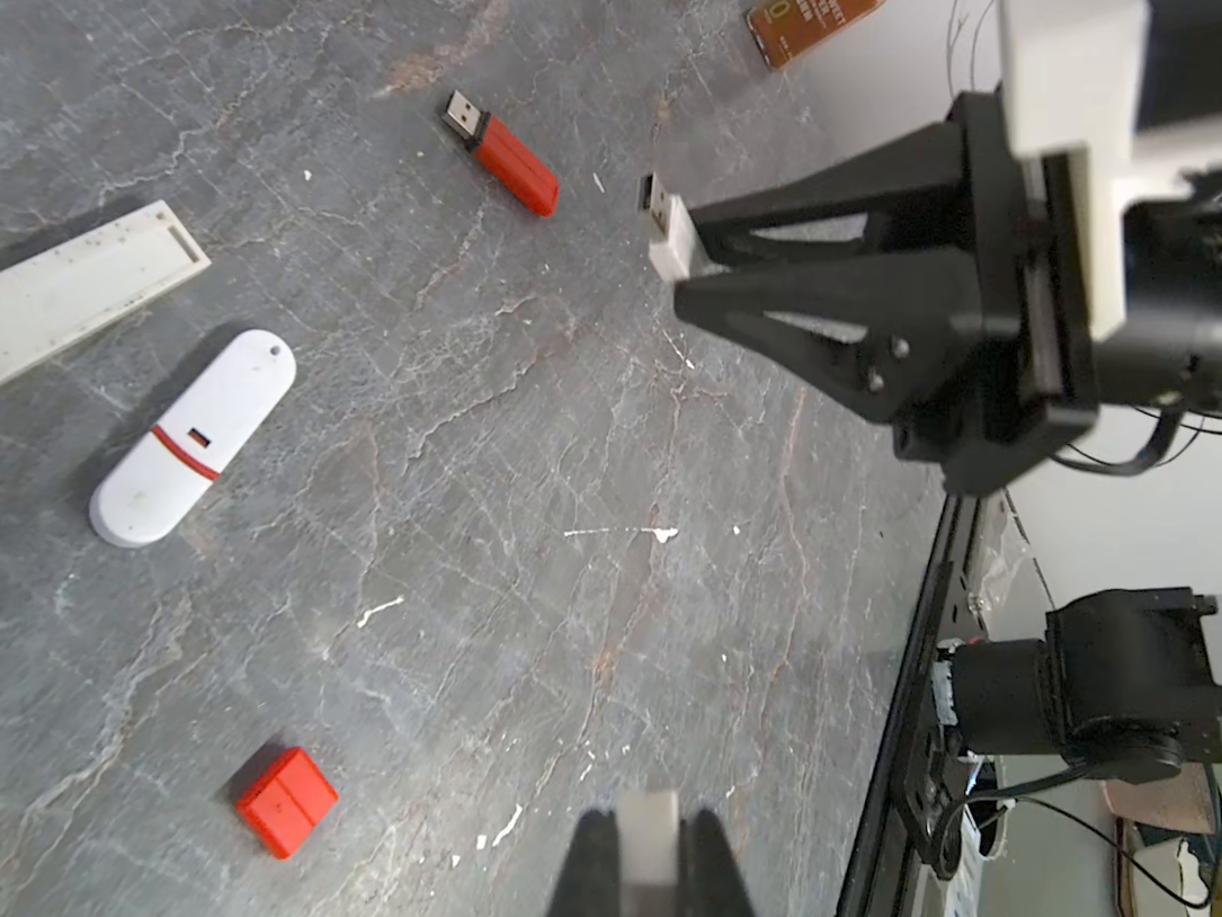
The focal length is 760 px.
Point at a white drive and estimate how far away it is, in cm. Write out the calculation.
Location: (181, 456)
Edge pixels: (106, 539), (284, 343)
Apparent size = sqrt((284 - 106)^2 + (539 - 343)^2) = 265 px
Physical size ≈ 6.1 cm
Depth = focal length * physical size / apparent size = 760 * 6.1 / 265 = 17.5 cm
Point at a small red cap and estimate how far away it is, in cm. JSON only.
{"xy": [286, 804], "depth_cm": 17.6}
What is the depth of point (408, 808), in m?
0.20
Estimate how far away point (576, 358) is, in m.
0.30
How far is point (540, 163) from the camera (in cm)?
30.2
